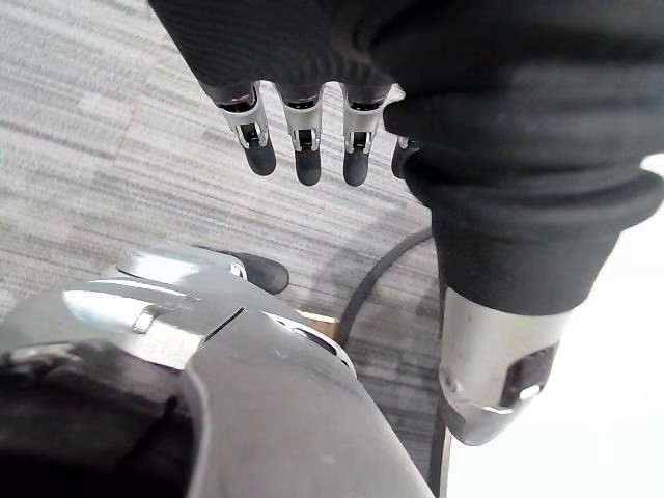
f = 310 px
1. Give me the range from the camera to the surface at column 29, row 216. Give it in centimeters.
48.7 cm
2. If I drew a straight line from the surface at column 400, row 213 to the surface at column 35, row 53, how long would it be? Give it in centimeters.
69.7 cm
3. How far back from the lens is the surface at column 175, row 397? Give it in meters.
0.088 m
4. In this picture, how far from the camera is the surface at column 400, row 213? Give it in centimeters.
66.4 cm
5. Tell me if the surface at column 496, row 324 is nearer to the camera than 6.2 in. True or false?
true
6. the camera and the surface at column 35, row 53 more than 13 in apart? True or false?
true
